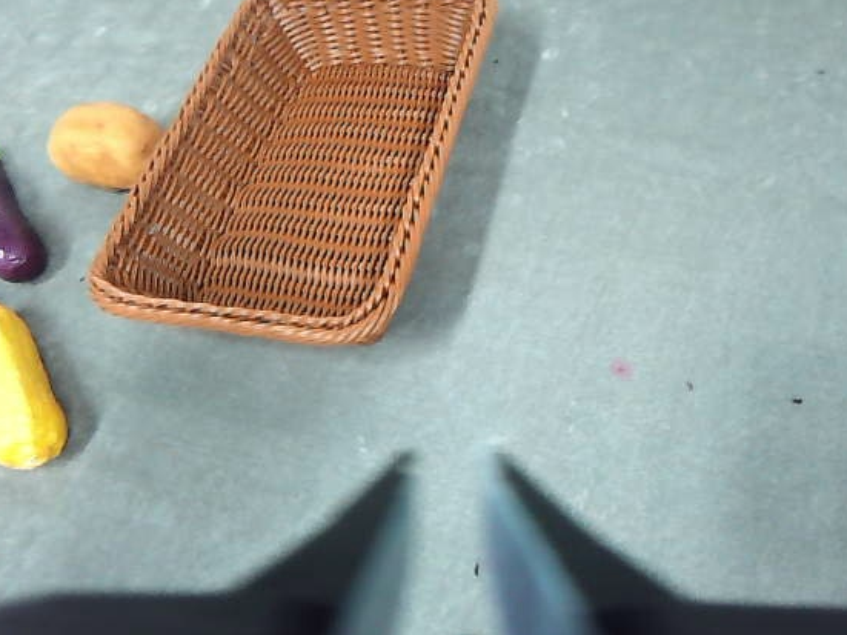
the purple vegetable offset left or right of the fingertips (inches): 11.7 to the left
the basket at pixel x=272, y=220 horizontal offset from tool tip (inches): 4.9 to the left
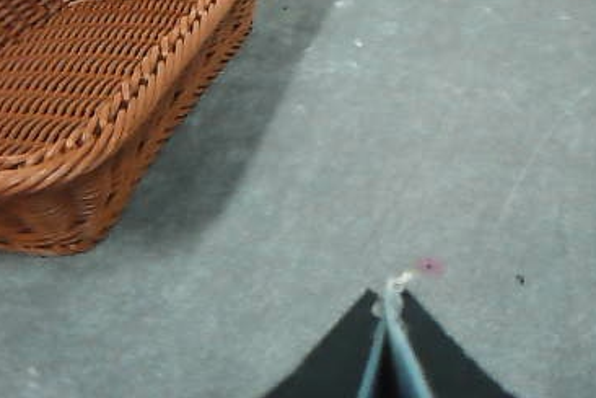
the basket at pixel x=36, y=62 offset left or right of the fingertips (inches): 8.3 to the left
